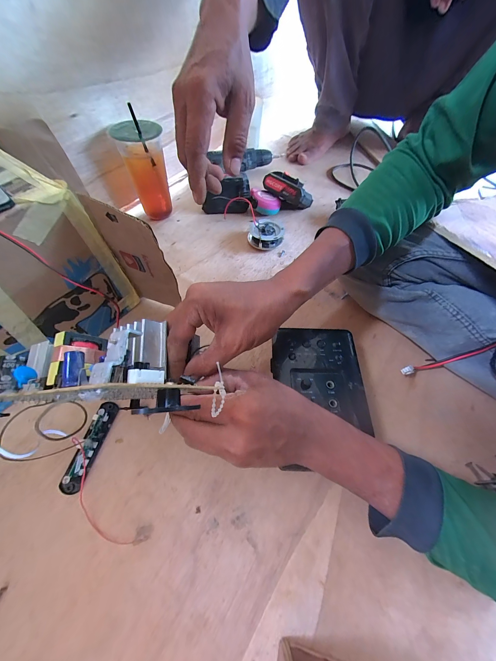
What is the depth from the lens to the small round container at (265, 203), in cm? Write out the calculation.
Edges: (250, 192), (279, 210)
Actual size parallel to the image plane ≈ 7.7 cm
Size in pixels = √((279 - 250)² + (210 - 192)²) = 34 px
Focal length ≈ 240 px
Distance = focal length × actual size / size in pixels = 240 × 7.7 / 34 = 54.4 cm
